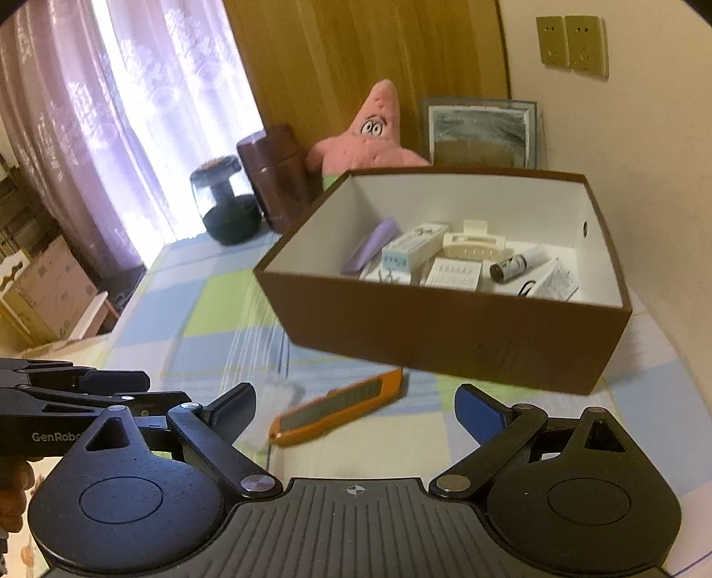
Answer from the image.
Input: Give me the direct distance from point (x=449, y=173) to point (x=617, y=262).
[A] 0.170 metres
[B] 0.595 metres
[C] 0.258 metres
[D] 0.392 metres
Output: C
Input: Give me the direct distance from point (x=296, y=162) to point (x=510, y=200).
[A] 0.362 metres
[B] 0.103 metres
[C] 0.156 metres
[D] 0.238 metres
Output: A
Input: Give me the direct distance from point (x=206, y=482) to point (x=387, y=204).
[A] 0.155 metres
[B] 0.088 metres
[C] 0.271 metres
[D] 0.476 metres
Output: D
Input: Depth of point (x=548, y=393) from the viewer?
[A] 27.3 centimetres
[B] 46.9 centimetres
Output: A
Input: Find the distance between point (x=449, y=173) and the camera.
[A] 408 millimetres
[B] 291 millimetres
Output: A
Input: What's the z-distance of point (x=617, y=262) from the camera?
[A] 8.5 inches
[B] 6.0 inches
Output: A
